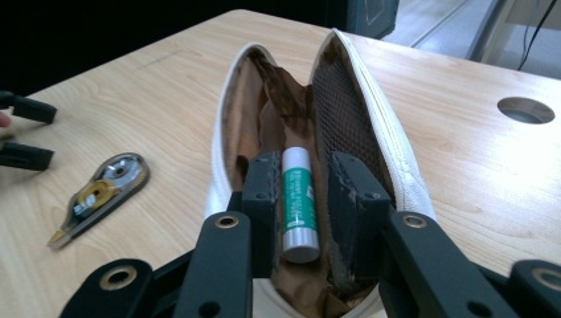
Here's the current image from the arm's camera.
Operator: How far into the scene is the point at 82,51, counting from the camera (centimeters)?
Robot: 79.8 centimeters
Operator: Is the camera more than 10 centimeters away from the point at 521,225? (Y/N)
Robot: Y
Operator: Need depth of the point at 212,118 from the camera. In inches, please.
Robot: 13.4 inches
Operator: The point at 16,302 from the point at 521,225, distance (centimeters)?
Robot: 36.9 centimeters
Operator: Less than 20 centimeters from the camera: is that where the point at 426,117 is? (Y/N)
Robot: N
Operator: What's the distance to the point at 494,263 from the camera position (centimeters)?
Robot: 19.4 centimeters
